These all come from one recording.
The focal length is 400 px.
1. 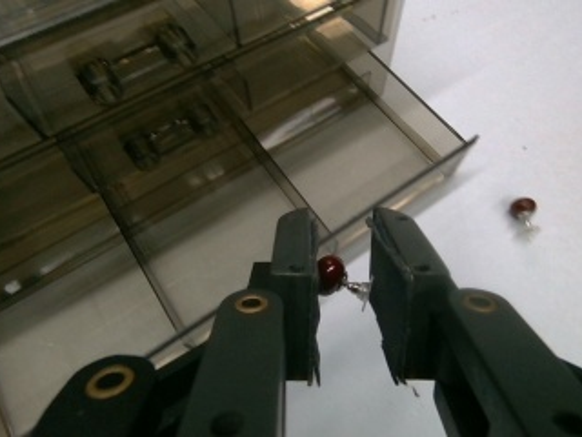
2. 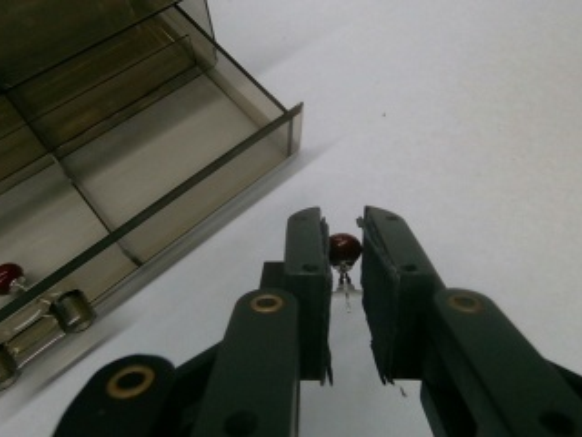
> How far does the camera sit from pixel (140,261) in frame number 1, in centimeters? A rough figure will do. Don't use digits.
eighteen centimetres
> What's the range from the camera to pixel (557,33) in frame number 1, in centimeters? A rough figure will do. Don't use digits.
twenty-five centimetres
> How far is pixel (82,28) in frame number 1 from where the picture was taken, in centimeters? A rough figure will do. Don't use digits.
eleven centimetres
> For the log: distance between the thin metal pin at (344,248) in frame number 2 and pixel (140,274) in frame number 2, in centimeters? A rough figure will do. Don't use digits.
nine centimetres
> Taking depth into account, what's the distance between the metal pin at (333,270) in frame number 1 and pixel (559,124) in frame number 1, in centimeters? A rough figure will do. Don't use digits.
nineteen centimetres
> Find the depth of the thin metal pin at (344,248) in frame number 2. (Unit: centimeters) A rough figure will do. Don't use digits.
nine centimetres
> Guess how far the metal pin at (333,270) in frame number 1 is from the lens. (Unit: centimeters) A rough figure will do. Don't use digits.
nine centimetres
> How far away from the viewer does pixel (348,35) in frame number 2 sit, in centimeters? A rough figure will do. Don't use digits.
twenty centimetres
